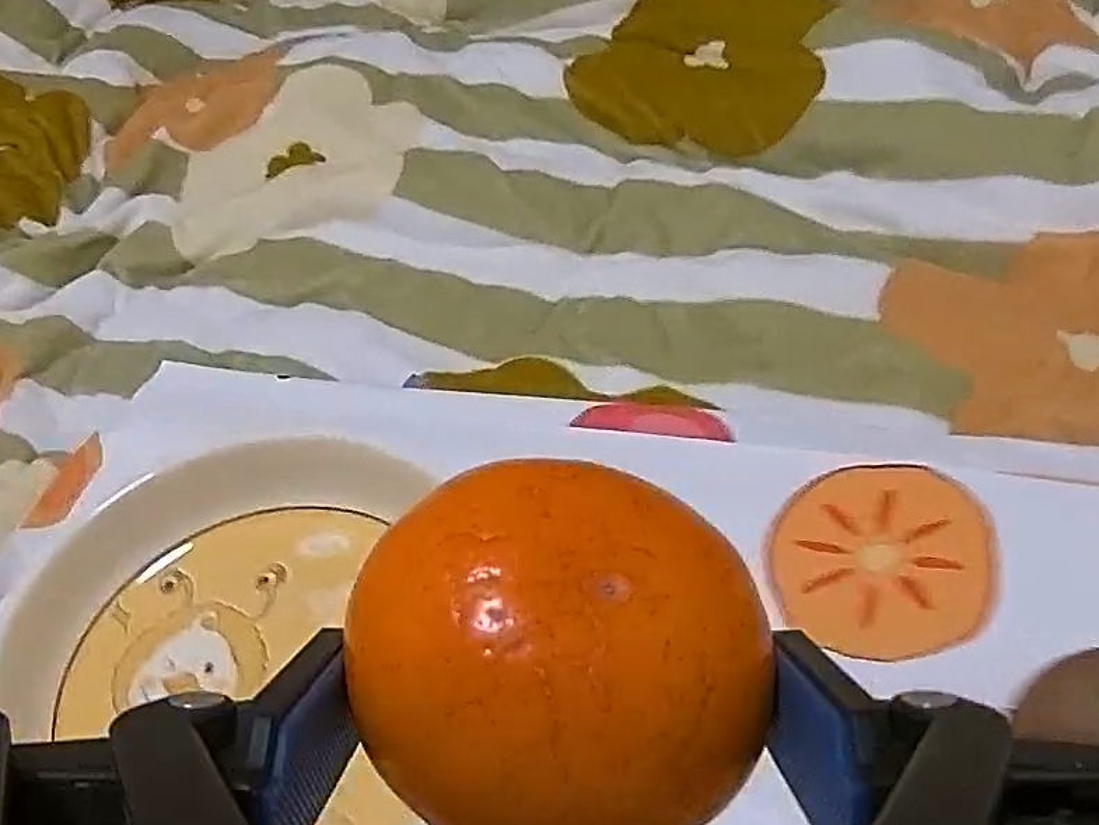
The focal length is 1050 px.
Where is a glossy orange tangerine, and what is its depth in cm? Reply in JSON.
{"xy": [555, 643], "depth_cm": 11.7}
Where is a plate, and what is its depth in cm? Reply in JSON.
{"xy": [213, 560], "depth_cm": 38.8}
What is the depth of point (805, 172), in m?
0.821
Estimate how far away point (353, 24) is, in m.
1.202
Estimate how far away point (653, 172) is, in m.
0.863
